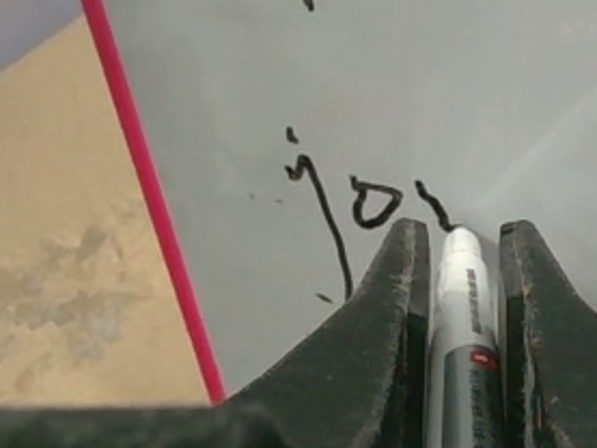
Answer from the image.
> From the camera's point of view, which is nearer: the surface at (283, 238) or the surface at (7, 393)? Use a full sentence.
Comparing how far the surface at (283, 238) and the surface at (7, 393) are from the camera, the nearer is the surface at (283, 238).
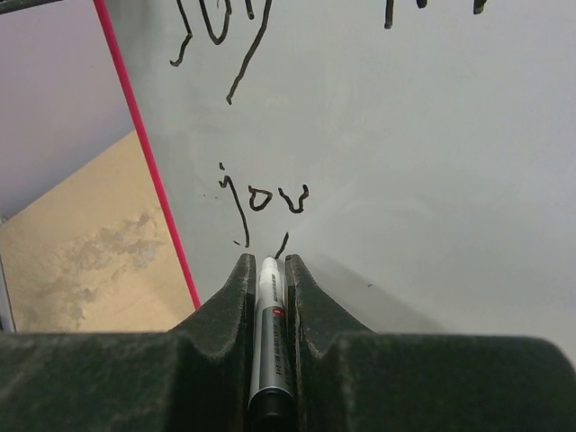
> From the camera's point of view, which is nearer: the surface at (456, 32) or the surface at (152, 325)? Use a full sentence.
Comparing how far the surface at (456, 32) and the surface at (152, 325) are from the camera, the nearer is the surface at (456, 32).
